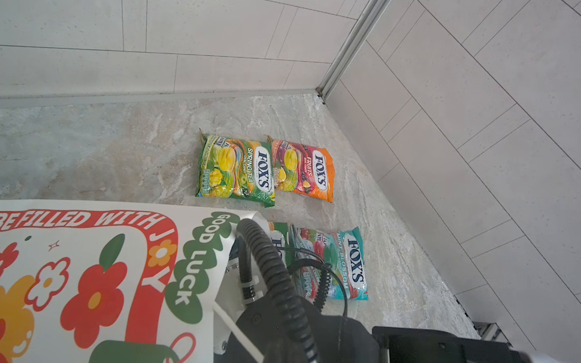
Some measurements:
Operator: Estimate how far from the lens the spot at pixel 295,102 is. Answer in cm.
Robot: 76.9 centimetres
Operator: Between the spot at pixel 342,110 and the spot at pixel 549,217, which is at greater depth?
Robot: the spot at pixel 342,110
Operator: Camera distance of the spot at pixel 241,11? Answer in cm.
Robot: 55.4 centimetres
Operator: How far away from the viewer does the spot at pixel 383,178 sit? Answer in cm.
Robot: 79.2 centimetres
